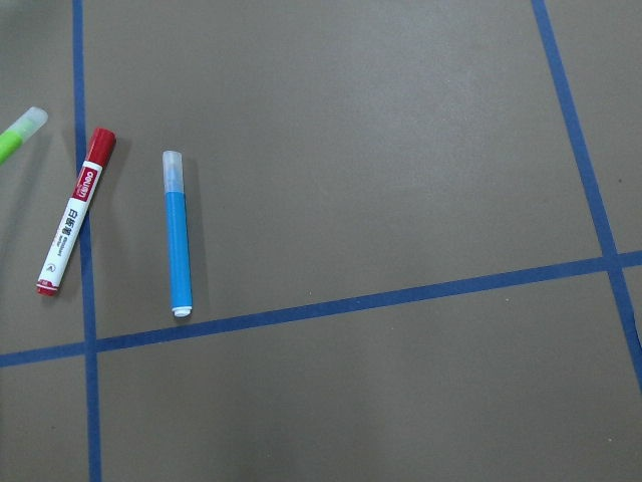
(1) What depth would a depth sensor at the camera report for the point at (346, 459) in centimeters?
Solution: 32
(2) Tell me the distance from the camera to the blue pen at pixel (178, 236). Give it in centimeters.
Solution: 36
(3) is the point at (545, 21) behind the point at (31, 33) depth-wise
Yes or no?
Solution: No.
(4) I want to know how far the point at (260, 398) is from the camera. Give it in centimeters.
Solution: 34
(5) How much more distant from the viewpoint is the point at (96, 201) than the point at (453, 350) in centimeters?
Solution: 6
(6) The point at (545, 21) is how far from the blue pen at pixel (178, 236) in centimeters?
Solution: 34
